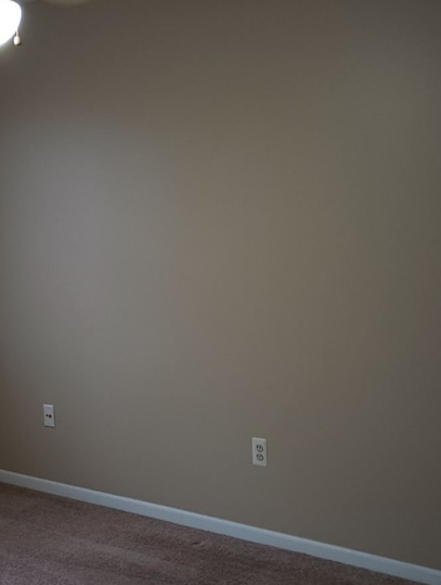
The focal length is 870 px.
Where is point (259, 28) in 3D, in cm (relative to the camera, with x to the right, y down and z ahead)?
(16, -107, 358)

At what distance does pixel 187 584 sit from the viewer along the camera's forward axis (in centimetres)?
349

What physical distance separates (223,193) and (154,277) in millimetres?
536

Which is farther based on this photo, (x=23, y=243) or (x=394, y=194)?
(x=23, y=243)

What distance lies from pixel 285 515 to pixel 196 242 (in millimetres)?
1268

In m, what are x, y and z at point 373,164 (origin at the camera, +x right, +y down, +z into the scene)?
(0.59, -0.49, 3.38)

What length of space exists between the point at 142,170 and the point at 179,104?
35 cm

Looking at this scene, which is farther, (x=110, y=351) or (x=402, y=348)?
(x=110, y=351)

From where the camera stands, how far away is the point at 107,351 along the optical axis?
4.22 metres

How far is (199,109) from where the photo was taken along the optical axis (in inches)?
149

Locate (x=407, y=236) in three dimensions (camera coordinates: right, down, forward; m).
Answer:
(0.71, -0.21, 3.34)

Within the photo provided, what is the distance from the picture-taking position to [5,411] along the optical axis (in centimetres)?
465

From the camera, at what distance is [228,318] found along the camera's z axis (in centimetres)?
382

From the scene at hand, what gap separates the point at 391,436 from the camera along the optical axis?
348cm

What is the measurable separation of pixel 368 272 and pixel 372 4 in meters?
1.00

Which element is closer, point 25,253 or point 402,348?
point 402,348

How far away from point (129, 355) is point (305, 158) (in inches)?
50.9

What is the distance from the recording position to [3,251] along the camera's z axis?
4.49 m

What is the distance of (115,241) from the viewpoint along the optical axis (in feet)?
13.4

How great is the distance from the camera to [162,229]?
12.9 feet

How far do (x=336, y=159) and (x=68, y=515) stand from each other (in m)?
2.17
